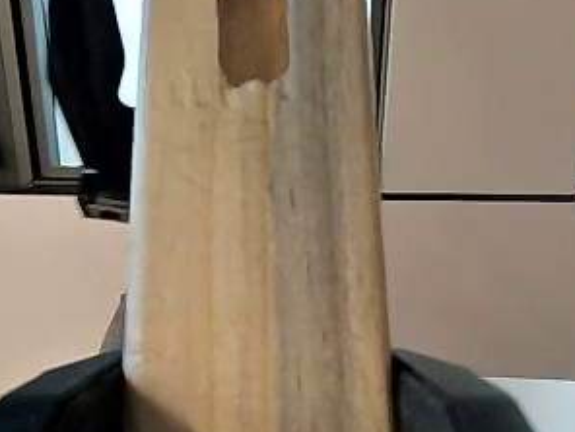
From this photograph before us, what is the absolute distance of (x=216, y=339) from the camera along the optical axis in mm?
84

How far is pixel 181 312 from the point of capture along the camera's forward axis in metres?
0.087

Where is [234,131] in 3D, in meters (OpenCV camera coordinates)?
(-0.009, -0.013, 0.100)

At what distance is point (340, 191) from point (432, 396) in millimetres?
37

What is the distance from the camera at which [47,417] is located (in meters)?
0.066

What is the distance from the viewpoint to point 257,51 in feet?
0.347

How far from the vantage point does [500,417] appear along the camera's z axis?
66 mm

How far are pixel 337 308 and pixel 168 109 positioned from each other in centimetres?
4.4

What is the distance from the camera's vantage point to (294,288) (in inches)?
3.46

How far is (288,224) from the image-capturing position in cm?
9.3

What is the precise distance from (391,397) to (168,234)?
1.67 inches

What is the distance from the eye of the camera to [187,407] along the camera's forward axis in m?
0.080

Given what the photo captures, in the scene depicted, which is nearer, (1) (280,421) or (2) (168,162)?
(1) (280,421)

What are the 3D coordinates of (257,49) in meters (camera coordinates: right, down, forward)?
(-0.005, -0.027, 0.106)

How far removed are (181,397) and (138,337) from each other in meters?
0.012

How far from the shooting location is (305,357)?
0.272ft

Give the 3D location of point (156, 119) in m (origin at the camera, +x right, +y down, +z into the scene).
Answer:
(-0.022, -0.015, 0.102)

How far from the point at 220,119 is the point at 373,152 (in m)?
0.026

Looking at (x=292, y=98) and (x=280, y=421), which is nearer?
(x=280, y=421)
